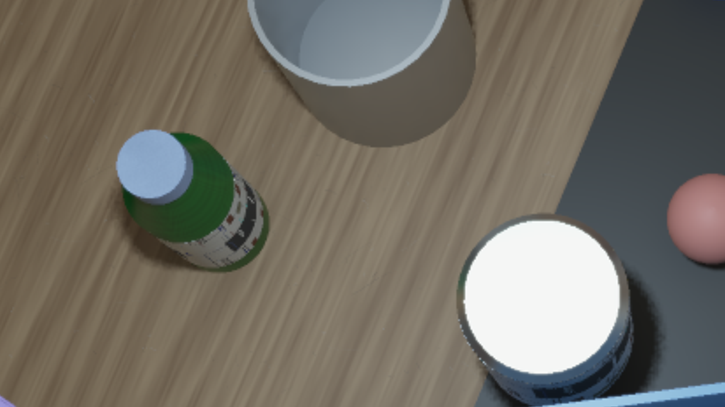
Measure how far the spot at pixel (690, 257) and the spot at pixel (158, 293) are from each other.
[1] 12 centimeters [2] 26 centimeters
Answer: 2
Measure how far the spot at pixel (366, 304) and the spot at pixel (339, 188) are from each other.
[1] 9 centimeters [2] 6 centimeters [3] 12 centimeters [4] 18 centimeters
Answer: 2
Measure how far the spot at pixel (329, 364) and the spot at pixel (188, 357) are from each other.
[1] 11 centimeters [2] 7 centimeters
Answer: 2
